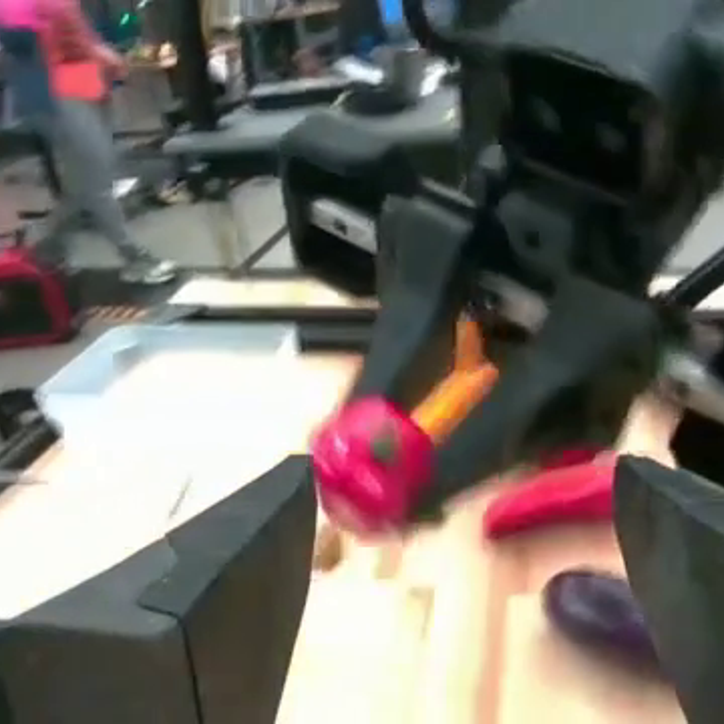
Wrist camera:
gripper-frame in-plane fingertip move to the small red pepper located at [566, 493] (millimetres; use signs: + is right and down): (90, 163)
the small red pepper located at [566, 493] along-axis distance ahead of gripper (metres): 0.269
